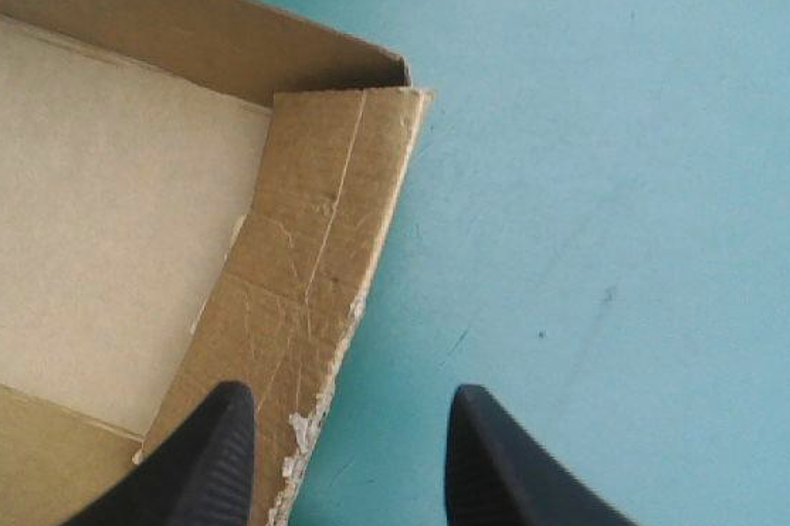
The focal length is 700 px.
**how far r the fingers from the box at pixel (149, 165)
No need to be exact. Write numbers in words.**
Twenty-five centimetres

